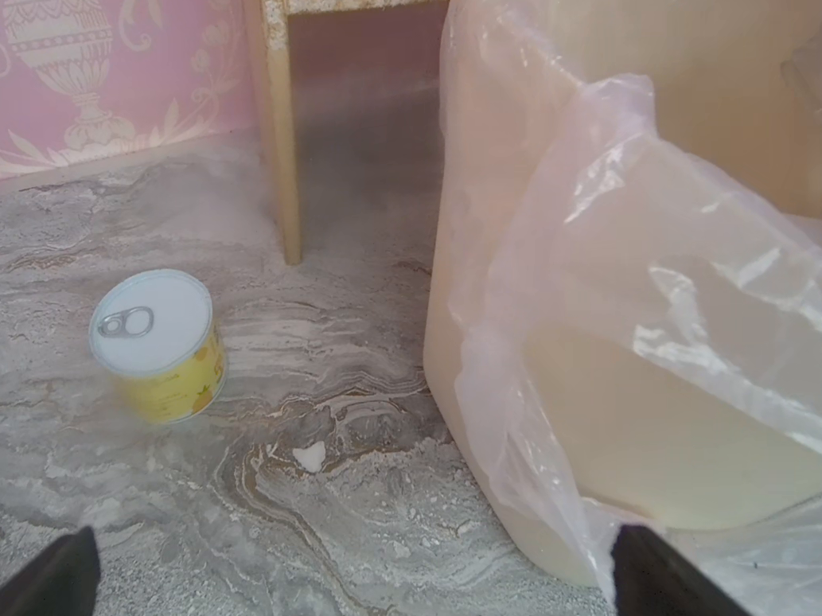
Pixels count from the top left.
Question: A stop to keep the thin plastic liner from being shoved away by the gripper should go on which side of the thin plastic liner, right or left, in the camera's view?
Answer: right

Question: If you cut the picture in two and binned the half without the thin plastic liner, which half, right or left, did you bin?
Answer: left

Question: Suppose the yellow tin near [159, 348] moved straight down the image without any sideways drift. Would it end up in the right half of the frame?
Answer: no

Question: If an object at the centre and the yellow tin near [159, 348] were listed from left to right, would the yellow tin near [159, 348] be listed after or before the centre object?
Answer: before

